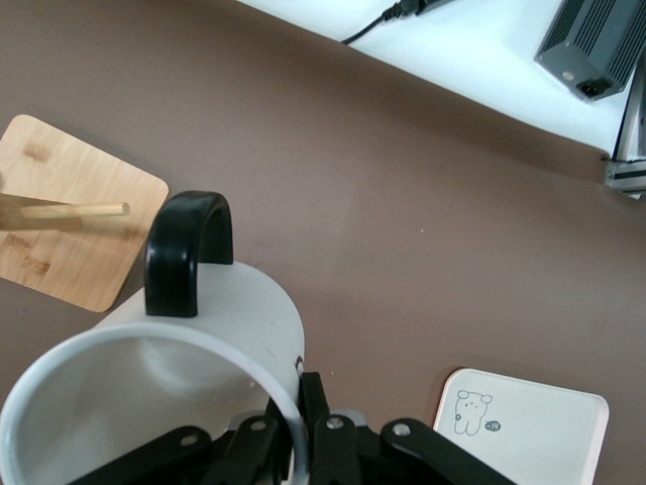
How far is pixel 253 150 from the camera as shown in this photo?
0.465 m

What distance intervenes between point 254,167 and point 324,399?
37.1cm

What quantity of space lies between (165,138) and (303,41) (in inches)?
8.04

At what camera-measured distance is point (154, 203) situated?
0.431 m

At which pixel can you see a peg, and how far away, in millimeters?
[71, 211], 282 millimeters

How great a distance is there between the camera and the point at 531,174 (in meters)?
0.573

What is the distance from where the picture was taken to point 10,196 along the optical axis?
0.908 feet

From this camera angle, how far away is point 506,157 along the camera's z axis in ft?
1.839

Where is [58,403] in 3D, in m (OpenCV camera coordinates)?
(-0.092, 0.054, 0.133)

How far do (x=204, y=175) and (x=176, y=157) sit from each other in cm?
3.6

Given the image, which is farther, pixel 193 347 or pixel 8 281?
pixel 8 281

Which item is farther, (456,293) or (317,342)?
(456,293)

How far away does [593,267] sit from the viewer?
612 mm

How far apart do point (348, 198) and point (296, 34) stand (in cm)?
20.9

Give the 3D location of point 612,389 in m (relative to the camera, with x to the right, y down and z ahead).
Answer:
(0.466, 0.233, 0.633)

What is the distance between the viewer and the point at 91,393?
151 millimetres

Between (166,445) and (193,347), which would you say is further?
(193,347)

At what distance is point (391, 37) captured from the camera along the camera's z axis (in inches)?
20.18
